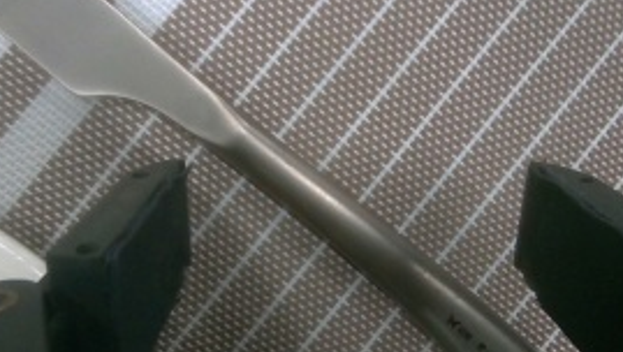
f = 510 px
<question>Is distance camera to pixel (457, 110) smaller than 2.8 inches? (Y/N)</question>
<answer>N.</answer>
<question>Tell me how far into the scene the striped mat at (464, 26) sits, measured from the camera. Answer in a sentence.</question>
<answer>I'd say 5.1 inches.</answer>
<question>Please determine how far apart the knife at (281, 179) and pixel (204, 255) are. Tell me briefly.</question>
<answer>1.1 inches or so.</answer>
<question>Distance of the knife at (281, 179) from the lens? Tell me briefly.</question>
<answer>Approximately 4.9 inches.</answer>
